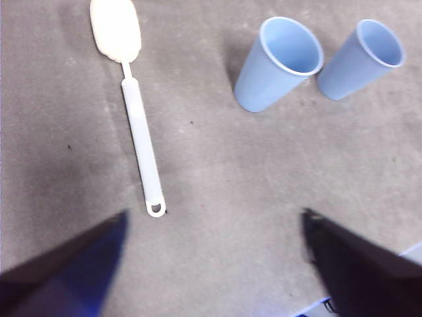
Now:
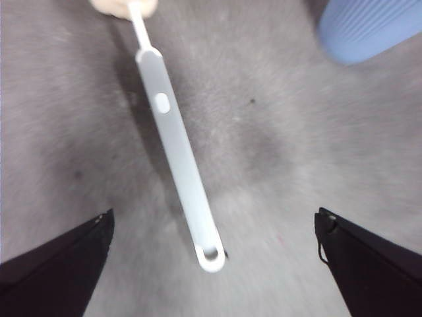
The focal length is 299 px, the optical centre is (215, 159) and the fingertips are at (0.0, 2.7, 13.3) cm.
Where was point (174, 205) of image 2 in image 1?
[134, 176]
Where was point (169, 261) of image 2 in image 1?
[126, 210]
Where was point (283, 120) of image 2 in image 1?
[209, 136]
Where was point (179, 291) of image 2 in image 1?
[131, 230]
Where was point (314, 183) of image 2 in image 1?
[226, 176]
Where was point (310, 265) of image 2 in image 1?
[219, 224]
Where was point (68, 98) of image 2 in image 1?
[69, 99]
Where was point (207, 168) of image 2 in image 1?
[158, 156]
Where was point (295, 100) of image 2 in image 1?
[217, 126]
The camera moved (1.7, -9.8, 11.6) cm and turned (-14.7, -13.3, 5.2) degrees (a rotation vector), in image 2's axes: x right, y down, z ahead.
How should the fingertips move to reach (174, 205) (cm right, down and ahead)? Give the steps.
Same point in image 1: (134, 176)
Lens distortion: small
With the camera's turn undone = (134, 176) rotated by (14.7, 13.3, -5.2) degrees = (203, 103)
Parallax in y = 103 - 205 = -102 px
Pixels from centre = 103 - 159 = -56 px
Depth = (focal length * move down - pixels from centre * move ahead) / parallax = (299 * (-9.8) - (-56) * 11.6) / (-102) = (-2930.2 - (-649.6)) / (-102) = -2280.6 / (-102) = 22.4 cm
Right of the camera = (x - centre x) * depth / focal length = (174 - 215) * 22.4 / 299 = -3.1 cm
Down from the camera = (y - centre y) * depth / focal length = (205 - 159) * 22.4 / 299 = 3.4 cm
From the fingertips = (right, down, depth) - fingertips = (-3.1, 3.4, 22.4) - (0.0, 2.7, 13.3) = (-3.1, 0.7, 9.1) cm
Would closing now pinch that exact spot? no
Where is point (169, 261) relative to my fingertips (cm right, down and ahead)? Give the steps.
Same point in image 1: (126, 210)
Lens distortion: small
With the camera's turn undone = (126, 210) rotated by (14.7, 13.3, -5.2) degrees = (200, 136)
Parallax in y = 136 - 261 = -125 px
Pixels from centre = 136 - 159 = -23 px
Depth = (focal length * move down - pixels from centre * move ahead) / parallax = (299 * (-9.8) - (-23) * 11.6) / (-125) = (-2930.2 - (-266.8)) / (-125) = -2663.4 / (-125) = 21.3 cm
Right of the camera = (x - centre x) * depth / focal length = (169 - 215) * 21.3 / 299 = -3.3 cm
Down from the camera = (y - centre y) * depth / focal length = (261 - 159) * 21.3 / 299 = 7.3 cm
From the fingertips = (right, down, depth) - fingertips = (-3.3, 7.3, 21.3) - (0.0, 2.7, 13.3) = (-3.3, 4.6, 8.0) cm
Would closing now pinch that exact spot? no
